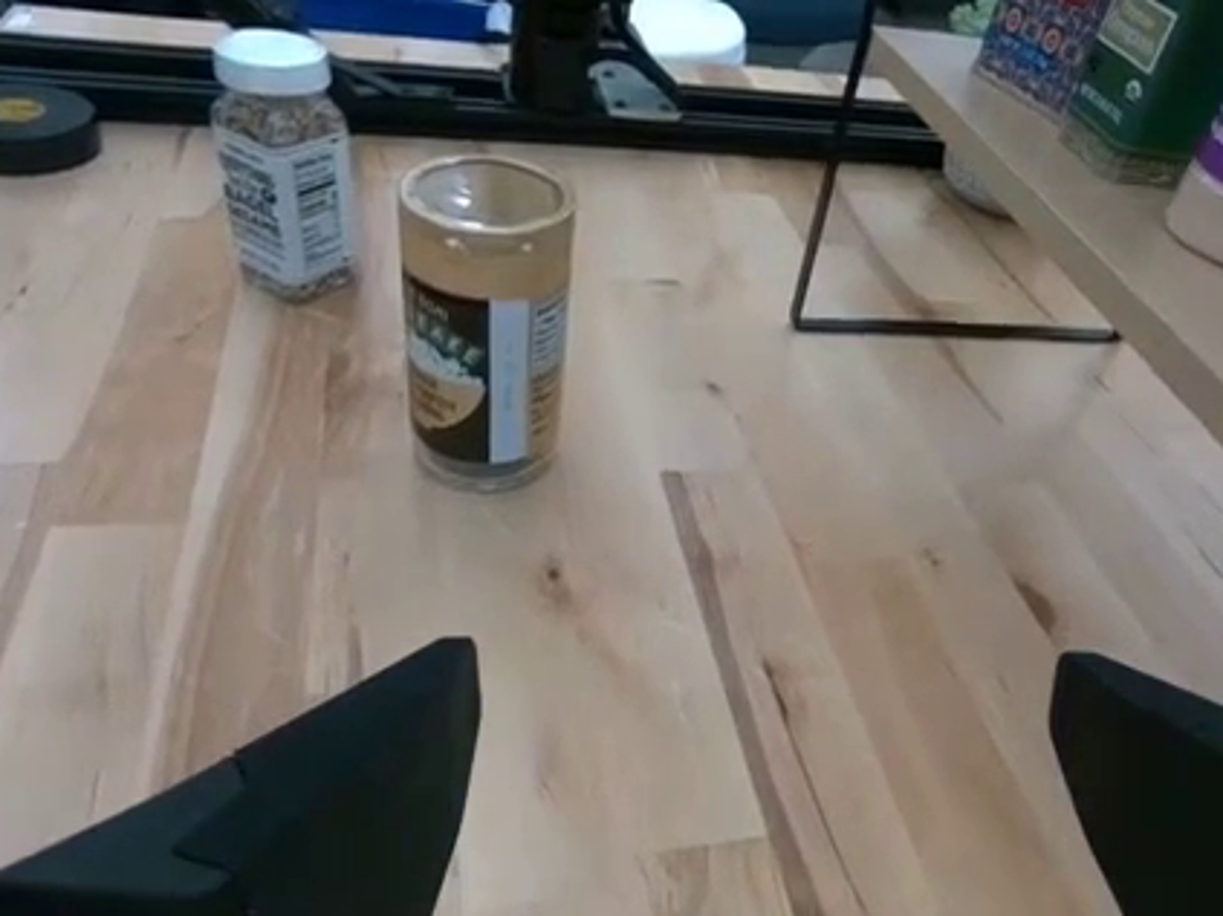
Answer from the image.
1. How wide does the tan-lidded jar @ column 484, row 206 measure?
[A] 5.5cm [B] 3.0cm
[A]
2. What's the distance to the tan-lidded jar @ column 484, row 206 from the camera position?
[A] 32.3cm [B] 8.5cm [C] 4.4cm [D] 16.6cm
[A]
